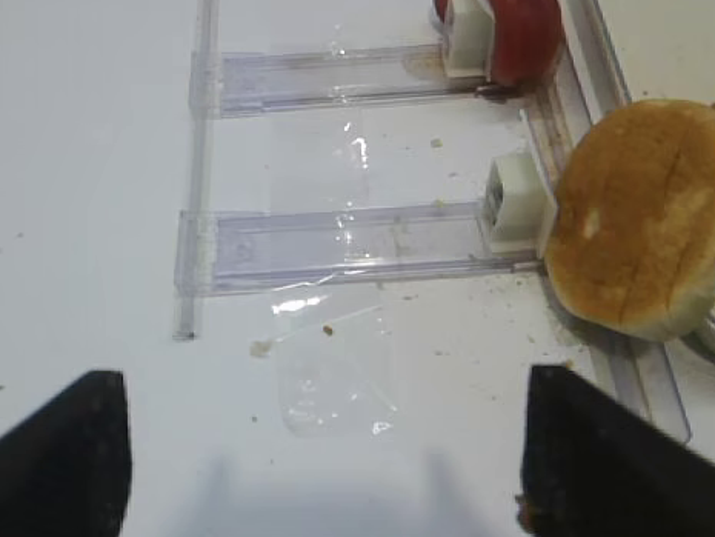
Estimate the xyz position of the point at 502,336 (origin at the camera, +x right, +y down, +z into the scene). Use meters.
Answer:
(0.056, 0.026, 0.298)

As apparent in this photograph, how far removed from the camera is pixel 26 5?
16.07 inches

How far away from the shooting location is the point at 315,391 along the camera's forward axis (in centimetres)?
28.7

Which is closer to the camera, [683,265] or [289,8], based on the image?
[683,265]

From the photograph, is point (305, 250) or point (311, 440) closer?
point (311, 440)

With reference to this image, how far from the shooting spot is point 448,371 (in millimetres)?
290

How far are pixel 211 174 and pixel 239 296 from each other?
0.221 ft

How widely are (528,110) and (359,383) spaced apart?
16.2cm

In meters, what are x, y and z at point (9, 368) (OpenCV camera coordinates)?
(-0.137, 0.039, 0.293)

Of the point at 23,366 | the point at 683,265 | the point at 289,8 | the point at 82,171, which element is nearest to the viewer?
the point at 683,265

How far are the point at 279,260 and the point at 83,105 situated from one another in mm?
137

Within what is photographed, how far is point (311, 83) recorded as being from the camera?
37.2 cm

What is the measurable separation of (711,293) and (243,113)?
220 millimetres

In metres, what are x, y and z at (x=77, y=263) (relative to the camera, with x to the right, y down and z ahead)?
(-0.120, -0.002, 0.319)

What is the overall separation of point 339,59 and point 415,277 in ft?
0.437

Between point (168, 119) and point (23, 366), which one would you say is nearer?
point (23, 366)

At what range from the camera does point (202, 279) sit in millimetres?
314

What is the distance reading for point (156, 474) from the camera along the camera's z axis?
27.1 centimetres

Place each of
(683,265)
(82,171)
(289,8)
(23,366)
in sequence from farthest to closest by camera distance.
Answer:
(289,8), (82,171), (23,366), (683,265)

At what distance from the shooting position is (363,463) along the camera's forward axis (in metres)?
0.270

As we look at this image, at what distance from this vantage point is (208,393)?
11.33 inches

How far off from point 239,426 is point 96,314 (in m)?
0.079

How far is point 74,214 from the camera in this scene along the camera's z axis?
0.333m
